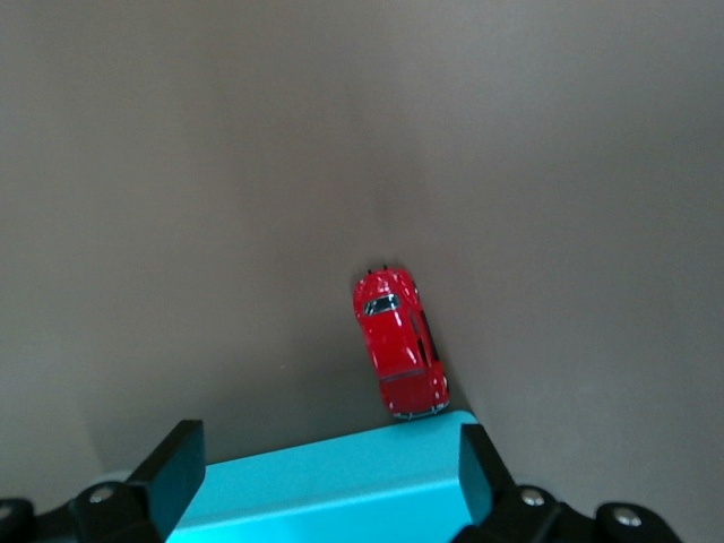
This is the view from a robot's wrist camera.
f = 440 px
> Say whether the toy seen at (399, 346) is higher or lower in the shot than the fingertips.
Higher.
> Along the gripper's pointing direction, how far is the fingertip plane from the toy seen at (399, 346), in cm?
9.4 cm.
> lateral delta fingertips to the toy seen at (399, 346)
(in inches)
Right 1.3 in.
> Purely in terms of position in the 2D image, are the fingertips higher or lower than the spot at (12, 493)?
Higher.
